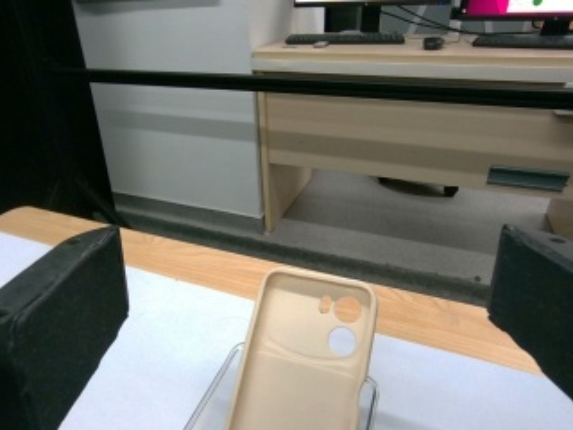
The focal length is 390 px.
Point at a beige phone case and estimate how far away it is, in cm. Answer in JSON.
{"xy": [303, 366], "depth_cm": 25.3}
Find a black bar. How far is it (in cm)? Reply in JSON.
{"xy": [514, 95], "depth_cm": 84.0}
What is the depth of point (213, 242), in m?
1.69
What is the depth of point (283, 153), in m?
1.53
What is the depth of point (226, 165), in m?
1.62
